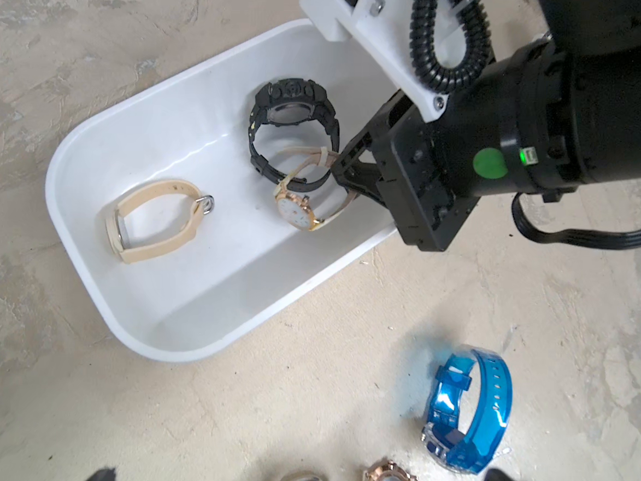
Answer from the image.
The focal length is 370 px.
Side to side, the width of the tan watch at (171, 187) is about 7.7 centimeters.
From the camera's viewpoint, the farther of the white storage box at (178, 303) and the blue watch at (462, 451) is the white storage box.
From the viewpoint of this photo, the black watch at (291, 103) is 28.5 centimeters away.
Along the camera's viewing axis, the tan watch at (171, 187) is 28.6 centimeters out.
